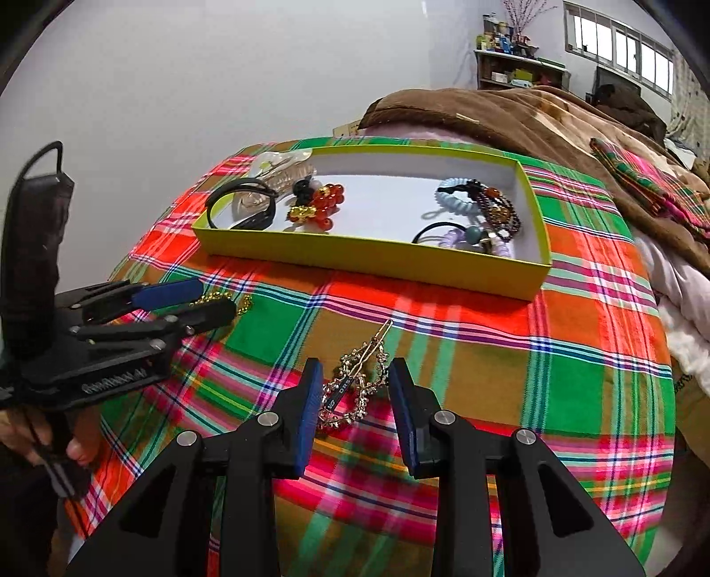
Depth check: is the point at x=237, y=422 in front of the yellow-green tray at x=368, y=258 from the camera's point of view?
yep
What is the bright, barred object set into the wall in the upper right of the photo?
A window
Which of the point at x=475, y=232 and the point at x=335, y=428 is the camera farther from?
the point at x=475, y=232
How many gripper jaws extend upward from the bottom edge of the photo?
Two jaws
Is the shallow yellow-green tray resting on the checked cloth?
Yes, the tray is resting on the checked cloth.
